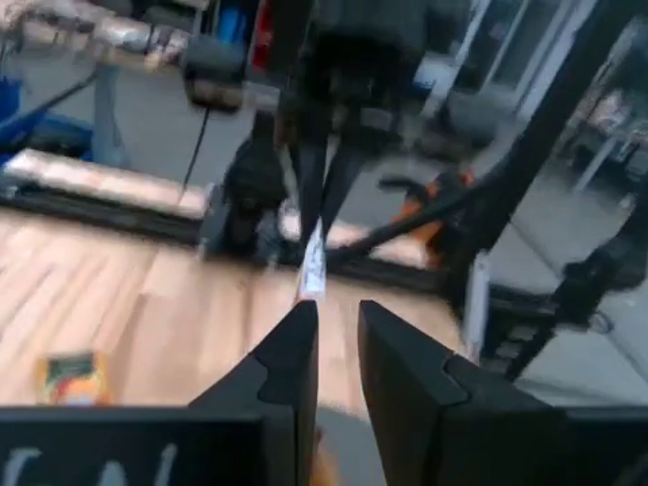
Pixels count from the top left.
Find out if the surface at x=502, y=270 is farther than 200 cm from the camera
Yes.
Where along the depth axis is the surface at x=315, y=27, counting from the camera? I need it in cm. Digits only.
23.7
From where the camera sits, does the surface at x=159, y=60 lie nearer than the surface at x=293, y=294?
No.
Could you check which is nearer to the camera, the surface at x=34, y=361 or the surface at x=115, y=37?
surface at x=34, y=361
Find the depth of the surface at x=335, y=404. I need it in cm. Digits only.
50.0
